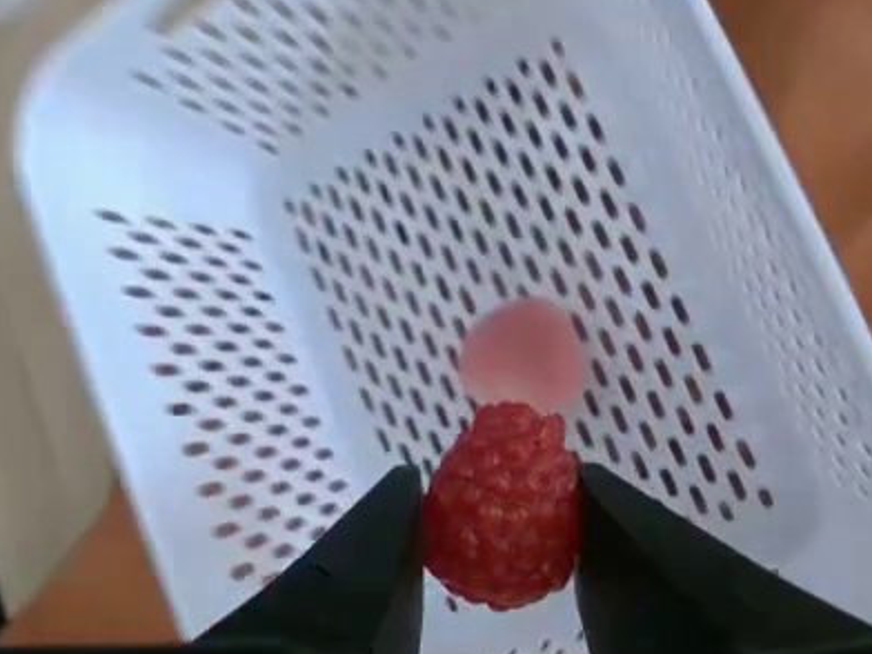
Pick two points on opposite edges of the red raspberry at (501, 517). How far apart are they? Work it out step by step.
True span ≈ 2.7 cm
Edges: (501, 405), (501, 608)
Span in the image = 608 - 405 = 203 px
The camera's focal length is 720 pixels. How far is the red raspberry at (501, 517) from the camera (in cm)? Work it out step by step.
Depth = focal length × true span / span in the image = 720 × 2.7 / 203 = 9.6 cm
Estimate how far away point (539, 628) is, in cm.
21.8
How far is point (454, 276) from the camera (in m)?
0.224
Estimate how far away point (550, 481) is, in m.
0.095
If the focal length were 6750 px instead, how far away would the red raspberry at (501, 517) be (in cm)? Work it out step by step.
Depth = focal length × true span / span in the image = 6750 × 2.7 / 203 = 89.8 cm
